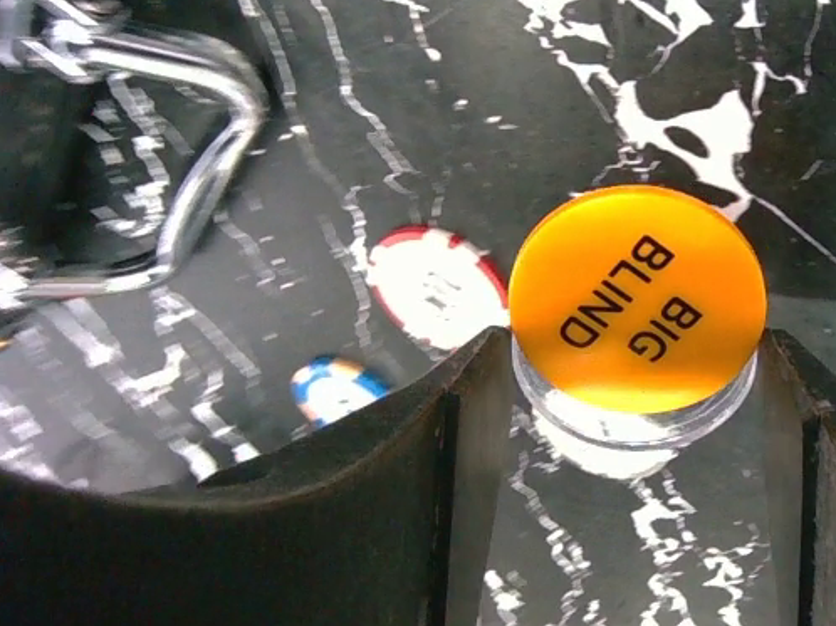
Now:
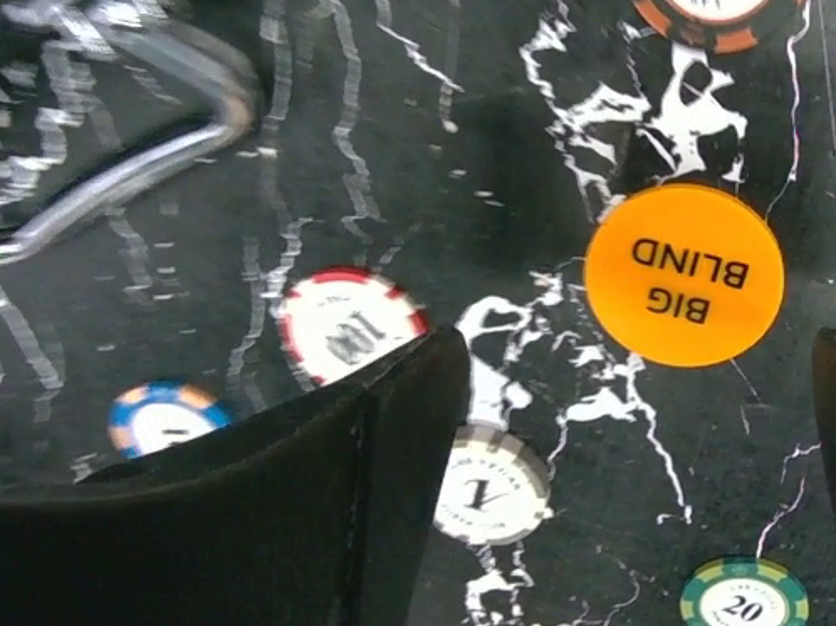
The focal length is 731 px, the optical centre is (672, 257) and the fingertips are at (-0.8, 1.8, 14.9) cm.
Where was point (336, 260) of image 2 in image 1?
[397, 222]
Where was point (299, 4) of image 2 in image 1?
out of view
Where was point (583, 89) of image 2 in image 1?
out of view
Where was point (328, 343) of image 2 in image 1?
[420, 304]
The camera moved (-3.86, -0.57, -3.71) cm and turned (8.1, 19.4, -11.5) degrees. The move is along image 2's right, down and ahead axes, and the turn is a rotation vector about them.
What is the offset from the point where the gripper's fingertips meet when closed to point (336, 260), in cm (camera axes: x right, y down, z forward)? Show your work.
In image 1: (397, 222)
Lens distortion: small
Corrected for the turn = (397, 222) rotated by (-8.1, -19.4, 11.5) degrees = (66, 235)
Shift in x = 66 - 336 = -270 px
Pixels from centre = 66 - 672 = -606 px
Depth = (focal length · move right - pixels from centre · move ahead) / shift = (731 · (-3.86) - (-606) · (-3.71)) / (-270) = (-2821.66 - 2248.26) / (-270) = -5069.92 / (-270) = 18.8 cm
Right of the camera = (x - centre x) · depth / focal length = (336 - 672) · 18.8 / 731 = -8.6 cm
Down from the camera = (y - centre y) · depth / focal length = (260 - 257) · 18.8 / 731 = 0.1 cm
Offset = (right, down, depth) - fingertips = (-8.6, 0.1, 18.8) - (-0.8, 1.8, 14.9) = (-7.8, -1.7, 3.9) cm
Is that point where the fingertips would close? no
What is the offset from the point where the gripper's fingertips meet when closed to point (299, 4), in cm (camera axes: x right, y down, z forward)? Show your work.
In image 1: out of view, so can't triangulate
Depth ≈ 16.1 cm
Right of the camera = (x - centre x) · depth / focal length = (299 - 672) · 16.1 / 731 = -8.2 cm
Down from the camera = (y - centre y) · depth / focal length = (4 - 257) · 16.1 / 731 = -5.6 cm
Offset = (right, down, depth) - fingertips = (-8.2, -5.6, 16.1) - (-0.8, 1.8, 14.9) = (-7.4, -7.4, 1.2) cm
Is that point where the fingertips would close? no
